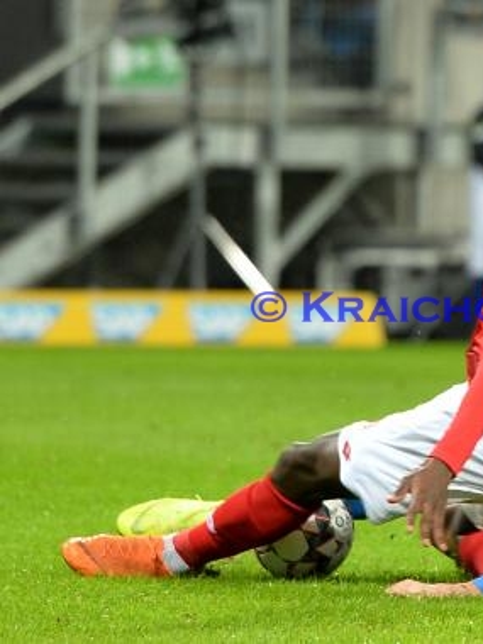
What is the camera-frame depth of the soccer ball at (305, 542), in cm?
1361.7
